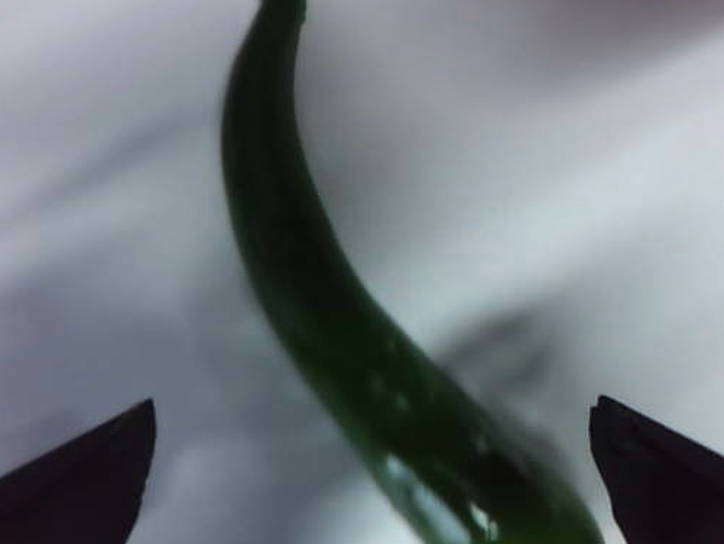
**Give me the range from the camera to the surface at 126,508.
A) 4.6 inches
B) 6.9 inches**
A)

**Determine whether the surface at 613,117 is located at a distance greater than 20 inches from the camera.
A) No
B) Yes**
A)

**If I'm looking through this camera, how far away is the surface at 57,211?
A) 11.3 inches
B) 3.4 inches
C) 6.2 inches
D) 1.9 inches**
C)

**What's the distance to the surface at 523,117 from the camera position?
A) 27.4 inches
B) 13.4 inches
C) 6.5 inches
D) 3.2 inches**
C)

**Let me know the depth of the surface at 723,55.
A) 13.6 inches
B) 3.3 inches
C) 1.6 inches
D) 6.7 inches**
D)

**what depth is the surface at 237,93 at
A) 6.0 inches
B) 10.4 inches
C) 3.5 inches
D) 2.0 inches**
A)

